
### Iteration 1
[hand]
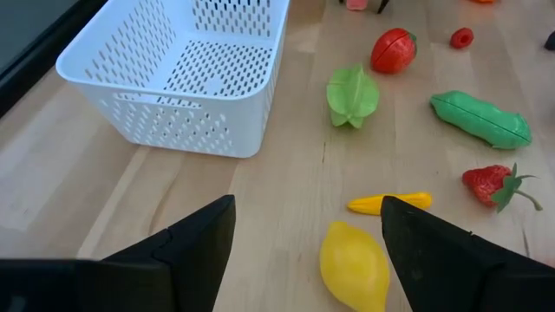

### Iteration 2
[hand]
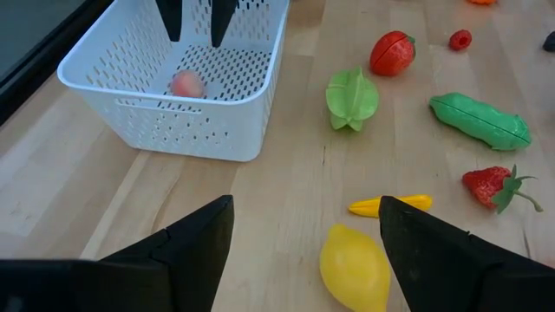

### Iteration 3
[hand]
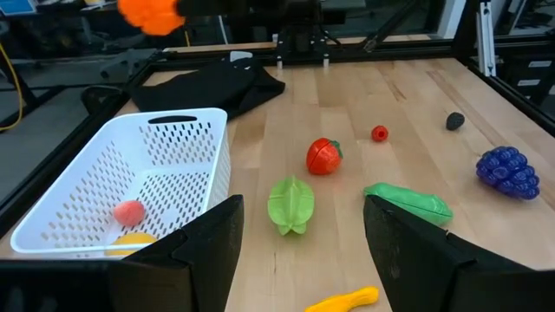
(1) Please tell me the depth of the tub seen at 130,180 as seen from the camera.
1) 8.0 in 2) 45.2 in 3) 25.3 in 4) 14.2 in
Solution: 4
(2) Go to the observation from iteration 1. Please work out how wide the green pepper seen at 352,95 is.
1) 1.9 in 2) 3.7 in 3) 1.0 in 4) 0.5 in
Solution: 1
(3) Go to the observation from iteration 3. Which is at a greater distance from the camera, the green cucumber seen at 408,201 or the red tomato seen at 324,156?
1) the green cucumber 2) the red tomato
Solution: 2
